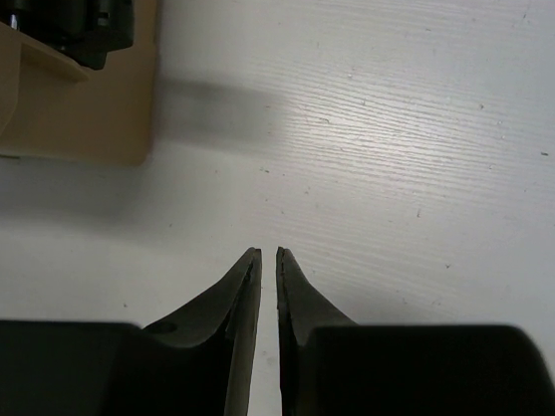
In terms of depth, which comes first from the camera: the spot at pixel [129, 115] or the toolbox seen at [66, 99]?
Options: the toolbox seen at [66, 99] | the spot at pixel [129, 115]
the toolbox seen at [66, 99]
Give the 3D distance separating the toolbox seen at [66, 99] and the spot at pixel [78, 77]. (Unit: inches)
0.7 in
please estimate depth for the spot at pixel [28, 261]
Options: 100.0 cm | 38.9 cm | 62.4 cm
38.9 cm
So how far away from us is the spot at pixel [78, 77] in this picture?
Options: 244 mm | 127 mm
244 mm
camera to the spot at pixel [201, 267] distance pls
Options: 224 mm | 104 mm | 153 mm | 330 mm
330 mm
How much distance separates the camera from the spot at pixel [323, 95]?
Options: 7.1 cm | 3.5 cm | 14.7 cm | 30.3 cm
30.3 cm
